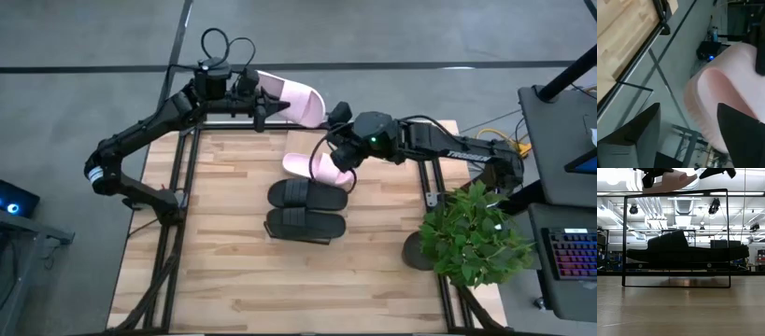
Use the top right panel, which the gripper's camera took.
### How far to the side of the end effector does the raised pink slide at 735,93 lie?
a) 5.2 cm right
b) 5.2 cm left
a) 5.2 cm right

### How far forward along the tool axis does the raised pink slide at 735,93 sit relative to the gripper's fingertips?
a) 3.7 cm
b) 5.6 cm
b) 5.6 cm

